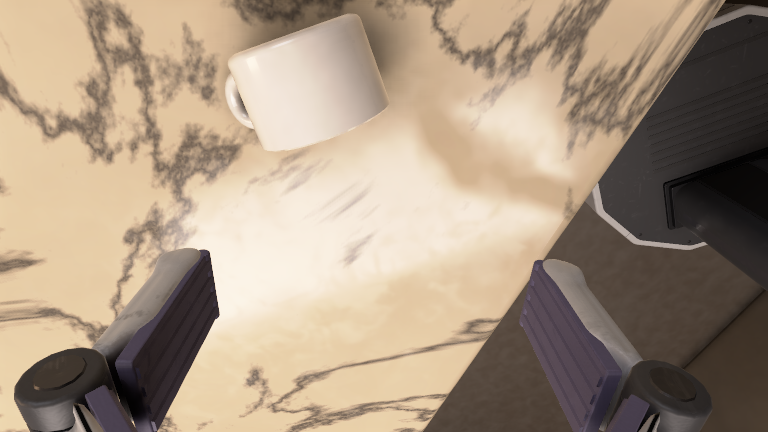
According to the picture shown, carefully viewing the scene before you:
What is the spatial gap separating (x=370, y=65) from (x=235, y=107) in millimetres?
112

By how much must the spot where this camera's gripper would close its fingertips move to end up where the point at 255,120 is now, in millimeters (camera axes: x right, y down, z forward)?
(-71, -77, 113)

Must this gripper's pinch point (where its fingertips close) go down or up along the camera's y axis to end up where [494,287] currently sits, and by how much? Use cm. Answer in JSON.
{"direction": "down", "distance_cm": 4.4}

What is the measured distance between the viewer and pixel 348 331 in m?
0.42

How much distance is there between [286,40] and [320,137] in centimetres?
5.1

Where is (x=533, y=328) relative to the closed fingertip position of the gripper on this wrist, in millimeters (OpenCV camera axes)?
(49, 12, -4)

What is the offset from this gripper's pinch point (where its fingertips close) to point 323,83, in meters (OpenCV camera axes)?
(-0.028, -0.092, 0.092)

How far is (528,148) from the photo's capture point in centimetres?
33.1

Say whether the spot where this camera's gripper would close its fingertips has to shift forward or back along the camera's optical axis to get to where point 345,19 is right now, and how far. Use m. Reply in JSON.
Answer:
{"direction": "forward", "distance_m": 0.096}

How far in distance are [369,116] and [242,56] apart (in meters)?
0.07

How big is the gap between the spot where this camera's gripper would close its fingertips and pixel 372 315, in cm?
28.3

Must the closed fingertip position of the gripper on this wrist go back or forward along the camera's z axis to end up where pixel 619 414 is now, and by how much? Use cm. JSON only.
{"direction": "back", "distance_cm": 5.2}

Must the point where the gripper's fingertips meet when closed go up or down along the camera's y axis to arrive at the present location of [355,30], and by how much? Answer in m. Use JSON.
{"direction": "up", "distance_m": 0.123}

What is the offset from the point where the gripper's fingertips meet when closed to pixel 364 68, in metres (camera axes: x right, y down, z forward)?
(-0.007, -0.104, 0.106)

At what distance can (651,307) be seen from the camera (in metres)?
1.51

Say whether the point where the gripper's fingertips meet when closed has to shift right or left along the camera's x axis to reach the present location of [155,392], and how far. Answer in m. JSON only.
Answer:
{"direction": "left", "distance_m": 0.048}

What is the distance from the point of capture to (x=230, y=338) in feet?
1.37

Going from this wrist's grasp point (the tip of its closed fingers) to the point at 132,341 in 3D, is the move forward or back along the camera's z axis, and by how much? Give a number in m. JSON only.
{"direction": "back", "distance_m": 0.042}

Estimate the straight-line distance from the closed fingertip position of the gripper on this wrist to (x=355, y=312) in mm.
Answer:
281

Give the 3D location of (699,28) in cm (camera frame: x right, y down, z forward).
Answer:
(21.5, -12.8, 29.4)
